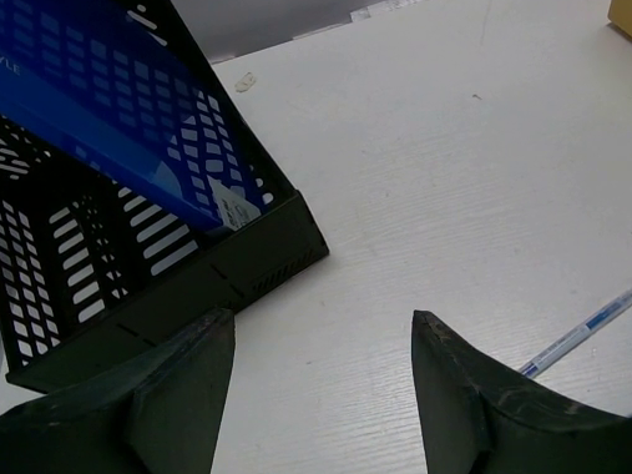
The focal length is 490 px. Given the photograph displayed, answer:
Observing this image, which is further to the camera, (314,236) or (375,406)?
(314,236)

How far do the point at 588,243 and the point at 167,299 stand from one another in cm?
33.3

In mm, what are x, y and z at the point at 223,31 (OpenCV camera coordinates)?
(-116, -260, 640)

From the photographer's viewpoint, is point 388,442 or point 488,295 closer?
point 388,442

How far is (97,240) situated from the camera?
52.0cm

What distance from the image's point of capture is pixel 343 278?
0.425 metres

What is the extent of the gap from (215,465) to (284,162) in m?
0.295

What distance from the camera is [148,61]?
1.593ft

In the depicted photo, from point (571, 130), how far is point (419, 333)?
392mm

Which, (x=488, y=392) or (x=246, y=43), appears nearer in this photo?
(x=488, y=392)

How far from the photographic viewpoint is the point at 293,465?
1.168 ft

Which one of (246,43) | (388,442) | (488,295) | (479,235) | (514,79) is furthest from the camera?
(246,43)

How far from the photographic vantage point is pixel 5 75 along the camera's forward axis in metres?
0.267

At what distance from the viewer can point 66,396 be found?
0.083 metres

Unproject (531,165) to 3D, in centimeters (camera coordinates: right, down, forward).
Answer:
(19.3, -6.4, 43.3)

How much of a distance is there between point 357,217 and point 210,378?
1.128 ft

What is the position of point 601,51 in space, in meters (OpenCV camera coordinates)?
(0.281, -0.182, 0.476)

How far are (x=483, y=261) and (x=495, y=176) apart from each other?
8.7 centimetres

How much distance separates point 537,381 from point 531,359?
0.051 feet

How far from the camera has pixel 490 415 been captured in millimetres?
70

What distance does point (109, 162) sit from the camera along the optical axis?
30.0 centimetres

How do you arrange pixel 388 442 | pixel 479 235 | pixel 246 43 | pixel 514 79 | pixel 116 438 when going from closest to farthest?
pixel 116 438 < pixel 388 442 < pixel 479 235 < pixel 514 79 < pixel 246 43

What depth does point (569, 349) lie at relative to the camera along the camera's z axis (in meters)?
0.343
